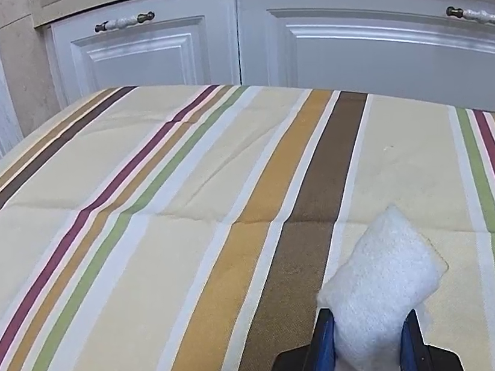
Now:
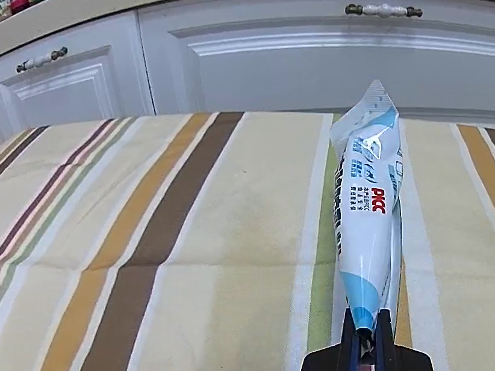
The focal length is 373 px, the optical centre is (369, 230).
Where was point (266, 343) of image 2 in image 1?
[467, 298]
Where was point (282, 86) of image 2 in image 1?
[377, 77]
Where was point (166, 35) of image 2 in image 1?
[264, 13]
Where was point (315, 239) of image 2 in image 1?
[482, 211]
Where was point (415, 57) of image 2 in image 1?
out of view
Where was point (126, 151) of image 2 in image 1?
[248, 114]
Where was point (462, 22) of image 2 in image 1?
out of view
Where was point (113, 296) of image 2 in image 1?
[281, 250]
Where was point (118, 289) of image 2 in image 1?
[286, 243]
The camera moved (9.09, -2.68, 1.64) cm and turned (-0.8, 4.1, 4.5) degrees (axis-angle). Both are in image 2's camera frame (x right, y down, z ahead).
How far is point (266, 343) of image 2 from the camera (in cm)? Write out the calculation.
Match in image 1: (467, 298)
Lens distortion: too large to triangulate
Estimated depth ≈ 17.5 cm
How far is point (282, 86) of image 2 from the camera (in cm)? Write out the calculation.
Match in image 1: (377, 77)
Lens distortion: too large to triangulate
Estimated depth ≈ 55.4 cm
